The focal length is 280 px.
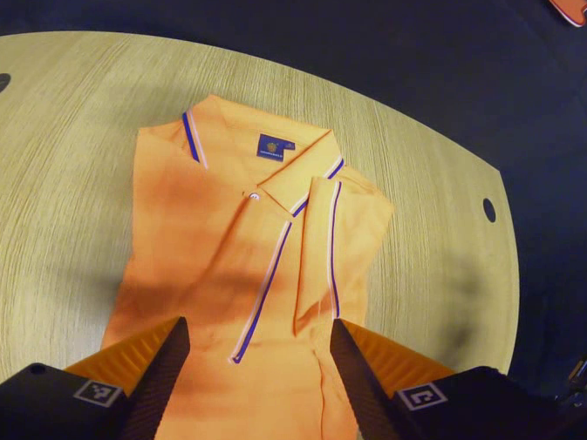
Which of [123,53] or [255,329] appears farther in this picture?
[123,53]

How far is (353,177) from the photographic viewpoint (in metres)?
0.324

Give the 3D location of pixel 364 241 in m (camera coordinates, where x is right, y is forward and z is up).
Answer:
(0.077, 0.295, -0.027)

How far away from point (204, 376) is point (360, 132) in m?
0.377

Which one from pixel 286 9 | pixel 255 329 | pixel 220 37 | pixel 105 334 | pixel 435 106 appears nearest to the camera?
pixel 105 334

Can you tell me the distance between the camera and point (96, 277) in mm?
180

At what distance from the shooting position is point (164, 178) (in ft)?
0.763

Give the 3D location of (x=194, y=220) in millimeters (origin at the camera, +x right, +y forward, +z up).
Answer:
(-86, 233, -1)

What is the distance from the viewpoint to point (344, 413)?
8.53 inches

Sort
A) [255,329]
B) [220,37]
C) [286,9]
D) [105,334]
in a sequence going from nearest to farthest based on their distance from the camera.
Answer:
1. [105,334]
2. [255,329]
3. [286,9]
4. [220,37]

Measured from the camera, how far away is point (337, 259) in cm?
27.6

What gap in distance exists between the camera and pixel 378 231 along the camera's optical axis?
0.308 metres

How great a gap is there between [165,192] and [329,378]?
0.251m

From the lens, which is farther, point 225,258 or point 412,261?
point 412,261

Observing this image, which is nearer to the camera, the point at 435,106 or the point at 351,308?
the point at 351,308

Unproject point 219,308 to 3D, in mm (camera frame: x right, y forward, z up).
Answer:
(-59, 213, -83)

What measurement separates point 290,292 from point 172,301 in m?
0.104

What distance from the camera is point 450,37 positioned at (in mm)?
240

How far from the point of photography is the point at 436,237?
1.187 feet

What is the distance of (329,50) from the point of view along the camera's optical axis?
0.318m

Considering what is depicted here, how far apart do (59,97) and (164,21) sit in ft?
0.626

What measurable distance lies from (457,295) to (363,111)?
342 millimetres

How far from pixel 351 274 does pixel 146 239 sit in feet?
0.651
